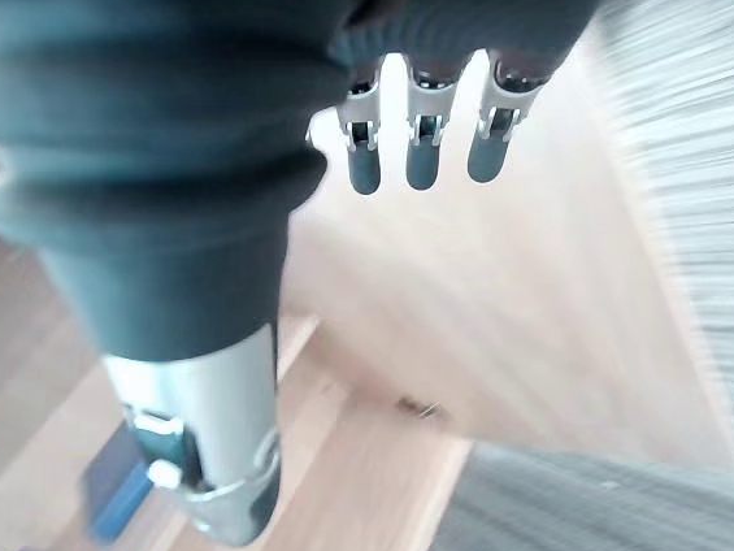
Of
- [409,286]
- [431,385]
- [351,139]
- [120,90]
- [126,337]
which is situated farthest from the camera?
[431,385]

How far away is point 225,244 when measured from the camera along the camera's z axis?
0.198ft

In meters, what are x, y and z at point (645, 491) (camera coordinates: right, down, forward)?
(0.294, 0.230, 0.447)

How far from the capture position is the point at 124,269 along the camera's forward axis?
5.7 centimetres

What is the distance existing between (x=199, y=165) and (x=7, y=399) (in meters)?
0.66

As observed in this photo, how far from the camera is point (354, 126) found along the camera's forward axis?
5.93 inches

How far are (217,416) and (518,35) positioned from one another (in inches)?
3.56

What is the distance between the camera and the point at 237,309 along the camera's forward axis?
6.9 cm

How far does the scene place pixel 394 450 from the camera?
0.67 metres

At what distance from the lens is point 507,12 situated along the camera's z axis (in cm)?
7.3

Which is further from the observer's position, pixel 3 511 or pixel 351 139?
pixel 3 511

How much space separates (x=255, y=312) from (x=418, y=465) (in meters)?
0.65

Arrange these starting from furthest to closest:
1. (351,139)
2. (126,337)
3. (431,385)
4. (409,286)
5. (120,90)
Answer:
1. (431,385)
2. (409,286)
3. (351,139)
4. (126,337)
5. (120,90)

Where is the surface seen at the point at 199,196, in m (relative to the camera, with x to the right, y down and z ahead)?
(-0.023, -0.011, 0.055)

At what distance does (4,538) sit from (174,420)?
68.3 centimetres

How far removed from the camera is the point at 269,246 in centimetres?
6.8

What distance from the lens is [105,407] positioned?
1.829ft

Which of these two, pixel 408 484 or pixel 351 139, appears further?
pixel 408 484

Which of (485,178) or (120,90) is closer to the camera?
(120,90)

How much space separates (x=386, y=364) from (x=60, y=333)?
1.489 feet

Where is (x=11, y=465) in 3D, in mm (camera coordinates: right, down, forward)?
(-468, 250, 496)

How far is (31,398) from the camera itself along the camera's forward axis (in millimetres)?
512
